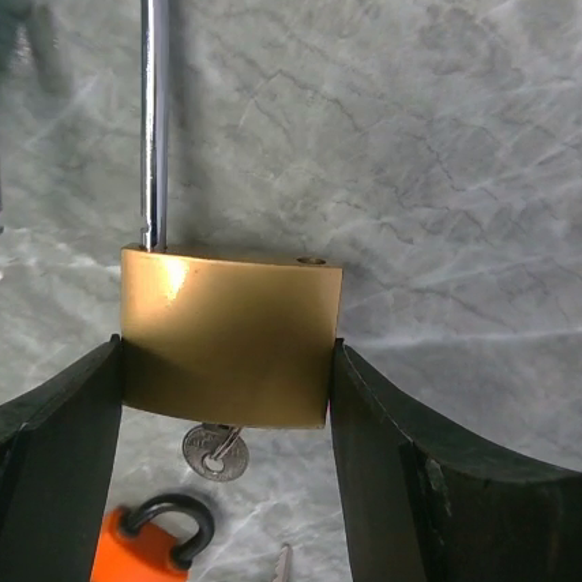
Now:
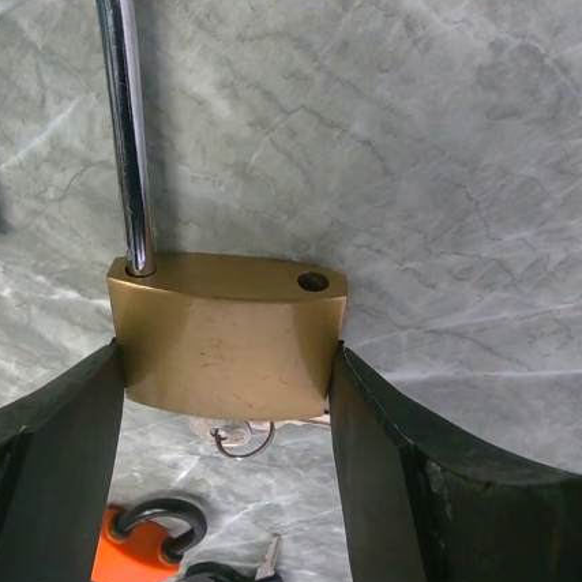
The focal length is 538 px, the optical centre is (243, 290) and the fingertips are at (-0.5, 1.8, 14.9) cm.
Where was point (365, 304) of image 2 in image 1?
[351, 262]
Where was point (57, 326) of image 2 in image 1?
[75, 296]
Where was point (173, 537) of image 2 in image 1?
[181, 544]
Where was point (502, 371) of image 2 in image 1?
[488, 333]
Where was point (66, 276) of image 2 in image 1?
[84, 242]
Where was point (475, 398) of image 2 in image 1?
[467, 366]
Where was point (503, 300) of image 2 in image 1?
[477, 254]
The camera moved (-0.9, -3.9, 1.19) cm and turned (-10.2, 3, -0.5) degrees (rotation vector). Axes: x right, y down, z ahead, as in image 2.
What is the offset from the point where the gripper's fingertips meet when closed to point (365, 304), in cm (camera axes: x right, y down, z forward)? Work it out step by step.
In image 1: (351, 262)
Lens distortion: small
Corrected for the turn = (351, 262) rotated by (10.2, -3, 0.5) degrees = (325, 166)
Disparity in y = 166 - 304 = -138 px
Pixels from centre = 166 - 290 = -124 px
Depth = (focal length · move down - pixels from centre · move ahead) / disparity = (538 · (-3.9) - (-124) · 1.19) / (-138) = (-2098.2 - (-147.56)) / (-138) = -1950.64 / (-138) = 14.1 cm
Right of the camera = (x - centre x) · depth / focal length = (365 - 243) · 14.1 / 538 = 3.2 cm
Down from the camera = (y - centre y) · depth / focal length = (304 - 290) · 14.1 / 538 = 0.4 cm
From the fingertips = (right, down, depth) - fingertips = (3.2, 0.4, 14.1) - (-0.5, 1.8, 14.9) = (3.7, -1.4, -0.8) cm
Between the fingers? maybe
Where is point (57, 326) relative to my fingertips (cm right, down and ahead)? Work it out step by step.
In image 1: (75, 296)
Lens distortion: small
Corrected for the turn = (75, 296) rotated by (10.2, -3, 0.5) degrees = (41, 197)
Disparity in y = 197 - 326 = -129 px
Pixels from centre = 197 - 290 = -93 px
Depth = (focal length · move down - pixels from centre · move ahead) / disparity = (538 · (-3.9) - (-93) · 1.19) / (-129) = (-2098.2 - (-110.67)) / (-129) = -1987.53 / (-129) = 15.4 cm
Right of the camera = (x - centre x) · depth / focal length = (57 - 243) · 15.4 / 538 = -5.3 cm
Down from the camera = (y - centre y) · depth / focal length = (326 - 290) · 15.4 / 538 = 1.0 cm
From the fingertips = (right, down, depth) - fingertips = (-5.3, 1.0, 15.4) - (-0.5, 1.8, 14.9) = (-4.8, -0.8, 0.5) cm
Between the fingers? maybe
